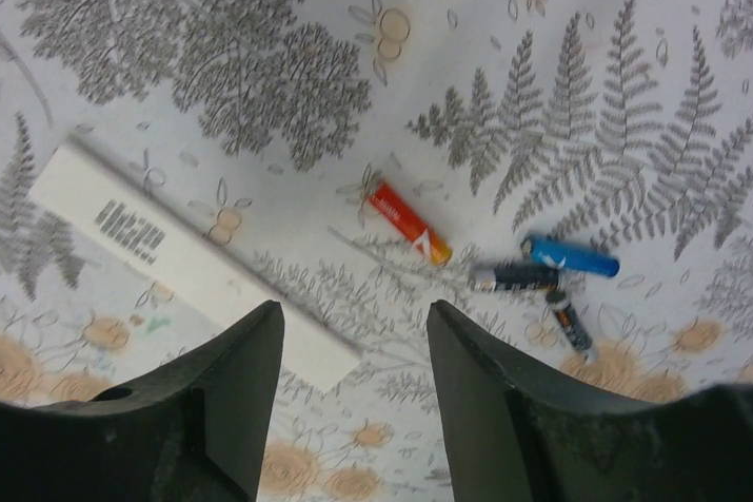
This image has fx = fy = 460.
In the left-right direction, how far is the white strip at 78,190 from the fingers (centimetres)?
Approximately 10.5 cm left.
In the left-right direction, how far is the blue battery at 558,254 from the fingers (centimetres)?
Approximately 8.6 cm right.
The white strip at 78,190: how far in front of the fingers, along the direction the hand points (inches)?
Close to 1.8 in.
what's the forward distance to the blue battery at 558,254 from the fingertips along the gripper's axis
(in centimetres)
Close to 4.1 cm.
